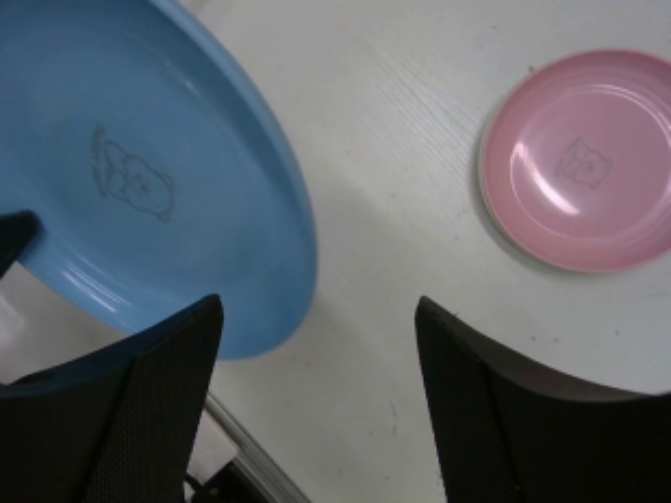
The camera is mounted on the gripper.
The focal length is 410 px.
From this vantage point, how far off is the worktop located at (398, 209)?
16.8 inches

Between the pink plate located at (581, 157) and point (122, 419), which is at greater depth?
the pink plate located at (581, 157)

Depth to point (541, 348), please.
16.3 inches

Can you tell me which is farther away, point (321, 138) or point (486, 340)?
point (321, 138)

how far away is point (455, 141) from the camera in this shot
16.3 inches

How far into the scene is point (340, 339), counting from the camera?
17.5 inches

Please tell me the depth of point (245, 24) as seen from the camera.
17.3 inches

